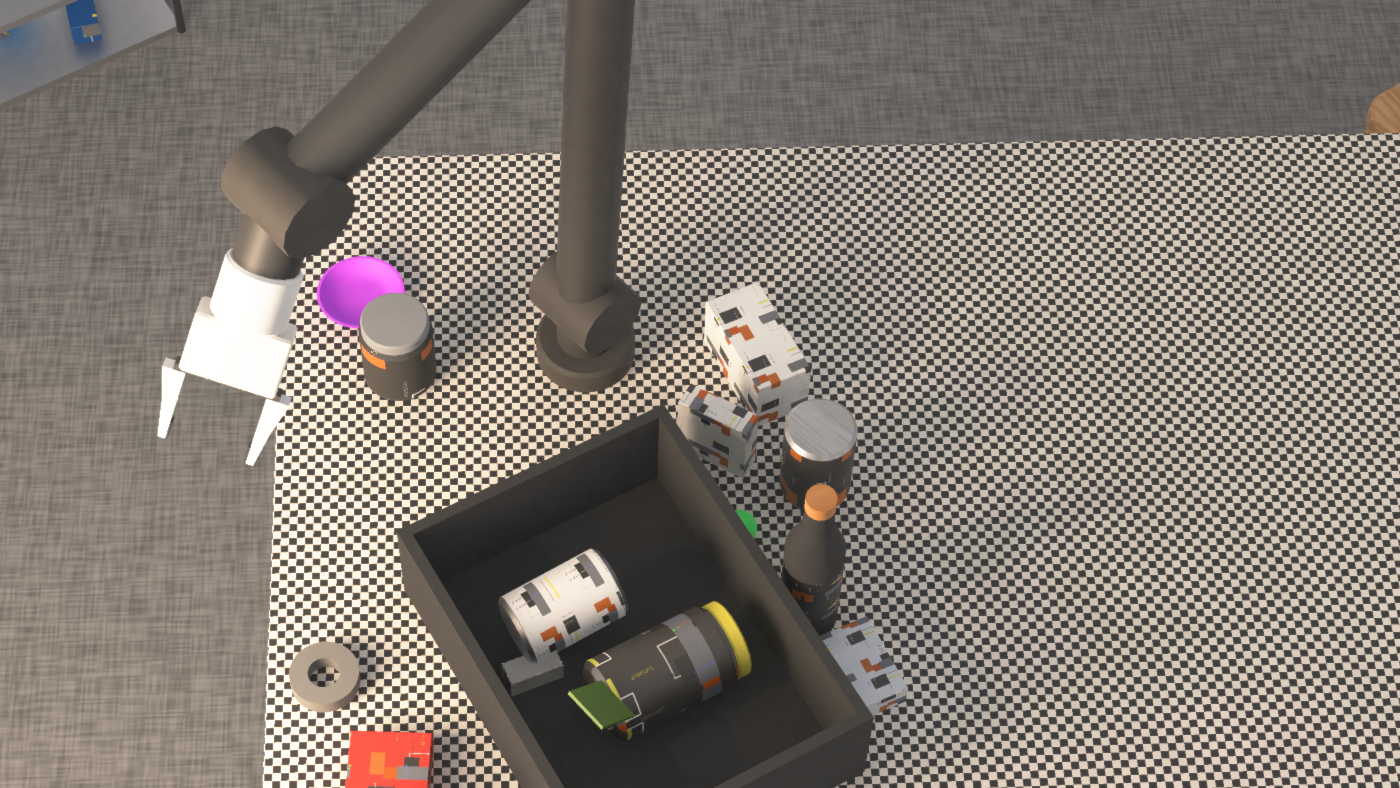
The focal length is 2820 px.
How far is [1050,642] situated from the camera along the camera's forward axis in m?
2.833

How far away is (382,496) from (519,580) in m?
0.175

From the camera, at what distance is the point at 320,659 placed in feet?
9.131

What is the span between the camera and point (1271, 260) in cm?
309.5

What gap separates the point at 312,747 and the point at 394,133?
0.658 metres

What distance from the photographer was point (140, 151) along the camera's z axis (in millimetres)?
4186

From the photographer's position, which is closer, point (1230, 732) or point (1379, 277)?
point (1230, 732)

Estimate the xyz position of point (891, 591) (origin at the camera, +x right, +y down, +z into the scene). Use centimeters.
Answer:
(19.5, 20.1, 286.0)

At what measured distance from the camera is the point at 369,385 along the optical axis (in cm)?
296.4

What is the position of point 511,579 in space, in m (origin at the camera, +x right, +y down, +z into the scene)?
(-0.191, 0.188, 2.853)

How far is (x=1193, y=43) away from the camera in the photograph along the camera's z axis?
434.9 centimetres

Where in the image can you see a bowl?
[355,287]

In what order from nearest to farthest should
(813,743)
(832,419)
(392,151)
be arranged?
1. (813,743)
2. (832,419)
3. (392,151)

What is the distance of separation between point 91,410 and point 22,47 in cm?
66.3

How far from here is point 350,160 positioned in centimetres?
243.2

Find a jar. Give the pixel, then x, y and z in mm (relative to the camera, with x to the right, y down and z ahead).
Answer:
(672, 666), at (-26, 262, 2712)

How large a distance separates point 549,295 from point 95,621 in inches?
45.60

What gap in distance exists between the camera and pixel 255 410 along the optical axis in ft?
12.950
